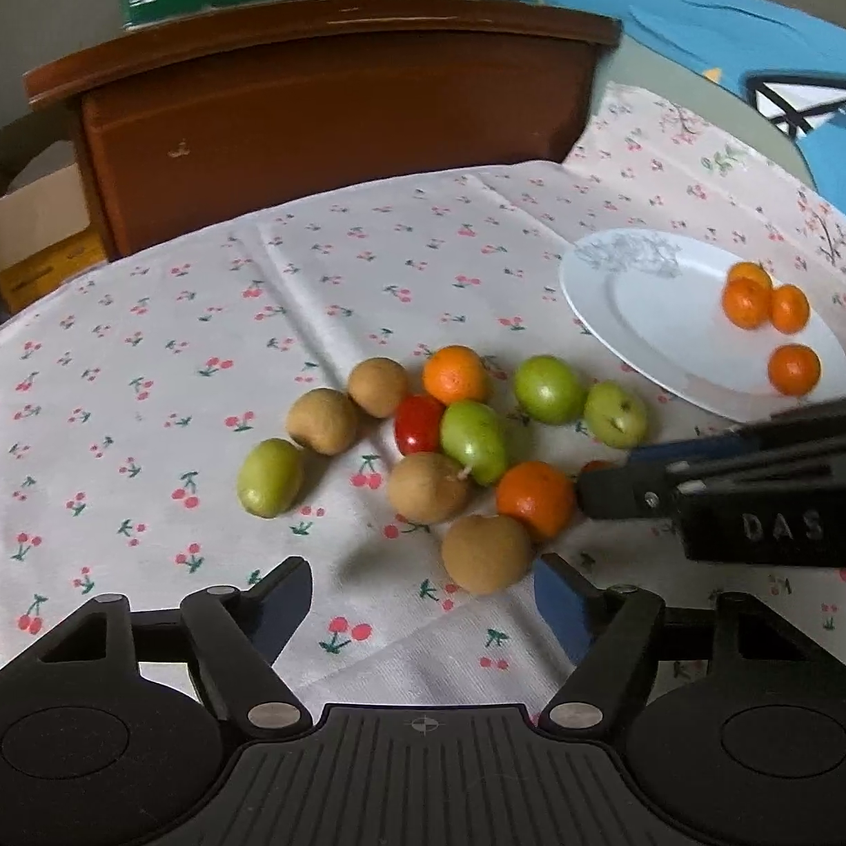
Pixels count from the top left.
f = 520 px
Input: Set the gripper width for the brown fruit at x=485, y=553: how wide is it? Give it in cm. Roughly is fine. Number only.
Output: 3
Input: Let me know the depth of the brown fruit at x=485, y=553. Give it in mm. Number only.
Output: 165
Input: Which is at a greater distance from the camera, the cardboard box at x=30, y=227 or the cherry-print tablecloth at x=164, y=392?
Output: cardboard box
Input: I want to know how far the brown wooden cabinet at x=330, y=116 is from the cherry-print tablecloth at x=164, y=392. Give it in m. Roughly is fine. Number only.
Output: 0.25
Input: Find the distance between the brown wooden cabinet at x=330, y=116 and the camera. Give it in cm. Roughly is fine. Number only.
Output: 33
